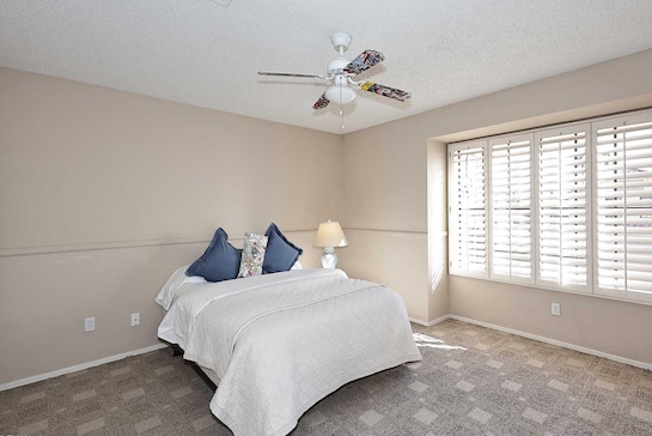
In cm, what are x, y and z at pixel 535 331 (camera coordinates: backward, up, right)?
(-378, -124, 230)

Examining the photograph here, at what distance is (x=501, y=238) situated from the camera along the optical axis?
13.0 feet

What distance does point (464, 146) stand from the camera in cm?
429

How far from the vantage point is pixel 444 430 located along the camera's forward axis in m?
2.29

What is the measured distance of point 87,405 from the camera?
108 inches

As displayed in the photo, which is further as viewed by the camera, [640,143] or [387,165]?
[387,165]

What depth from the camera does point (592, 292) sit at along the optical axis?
3277 mm

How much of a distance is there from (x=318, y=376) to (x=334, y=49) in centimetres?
235

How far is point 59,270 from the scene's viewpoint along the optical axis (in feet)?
10.7

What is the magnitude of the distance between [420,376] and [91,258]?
3193 millimetres

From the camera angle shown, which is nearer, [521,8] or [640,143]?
[521,8]

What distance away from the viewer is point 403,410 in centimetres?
253

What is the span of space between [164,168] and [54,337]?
1.81 m

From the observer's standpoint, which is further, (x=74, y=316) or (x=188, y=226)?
(x=188, y=226)

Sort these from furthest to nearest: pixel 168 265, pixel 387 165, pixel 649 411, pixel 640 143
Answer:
1. pixel 387 165
2. pixel 168 265
3. pixel 640 143
4. pixel 649 411

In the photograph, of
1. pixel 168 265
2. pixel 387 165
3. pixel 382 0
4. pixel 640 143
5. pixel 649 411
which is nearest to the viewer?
pixel 382 0

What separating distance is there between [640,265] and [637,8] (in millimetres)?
2129

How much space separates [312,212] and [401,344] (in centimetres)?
257

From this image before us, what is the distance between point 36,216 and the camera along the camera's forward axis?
10.3ft

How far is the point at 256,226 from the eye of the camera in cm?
452

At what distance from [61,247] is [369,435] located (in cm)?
304

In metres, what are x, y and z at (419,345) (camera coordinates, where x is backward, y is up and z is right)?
(-3.69, -1.34, 0.99)

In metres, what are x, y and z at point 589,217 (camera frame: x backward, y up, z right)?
(-3.26, 0.01, 2.53)
